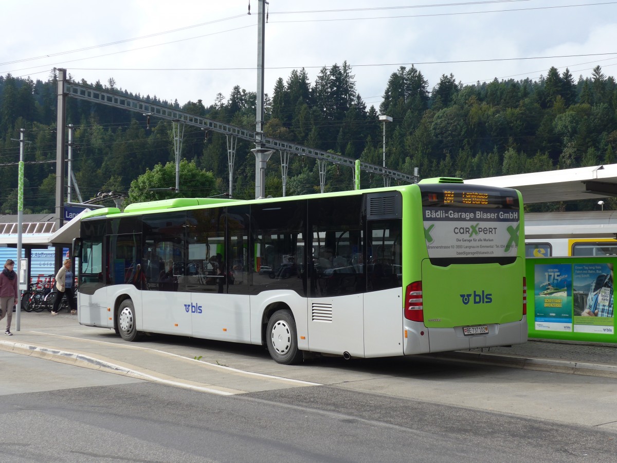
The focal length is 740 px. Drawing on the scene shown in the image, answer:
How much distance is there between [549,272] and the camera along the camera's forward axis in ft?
46.8

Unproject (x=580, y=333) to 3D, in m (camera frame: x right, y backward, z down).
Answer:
(5.03, -13.70, 1.89)

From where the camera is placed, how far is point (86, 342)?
15.0 metres

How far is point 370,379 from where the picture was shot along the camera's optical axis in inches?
428

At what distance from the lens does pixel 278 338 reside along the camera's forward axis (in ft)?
40.8

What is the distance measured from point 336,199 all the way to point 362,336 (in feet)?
7.07

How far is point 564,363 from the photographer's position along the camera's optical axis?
11.5m

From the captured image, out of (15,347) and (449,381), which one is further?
(15,347)

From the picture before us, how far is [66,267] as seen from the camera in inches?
973

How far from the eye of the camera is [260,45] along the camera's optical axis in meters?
24.8

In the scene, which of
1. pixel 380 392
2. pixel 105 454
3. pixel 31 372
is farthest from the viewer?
pixel 31 372

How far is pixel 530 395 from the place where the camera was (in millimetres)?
9391

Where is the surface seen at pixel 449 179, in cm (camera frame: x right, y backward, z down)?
(217, -1143, -80)

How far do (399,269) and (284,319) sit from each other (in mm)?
2606

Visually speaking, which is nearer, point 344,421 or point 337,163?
point 344,421

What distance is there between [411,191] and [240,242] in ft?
12.8

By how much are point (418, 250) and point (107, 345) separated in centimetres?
711

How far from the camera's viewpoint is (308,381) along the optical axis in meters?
10.7

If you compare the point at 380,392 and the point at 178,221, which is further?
the point at 178,221

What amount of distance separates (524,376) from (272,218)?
15.7 feet

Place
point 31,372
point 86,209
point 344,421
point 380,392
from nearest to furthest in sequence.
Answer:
point 344,421
point 380,392
point 31,372
point 86,209

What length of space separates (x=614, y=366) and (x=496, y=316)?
1.87 meters

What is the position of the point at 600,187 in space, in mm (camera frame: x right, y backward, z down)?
(5665, -14398, -853)
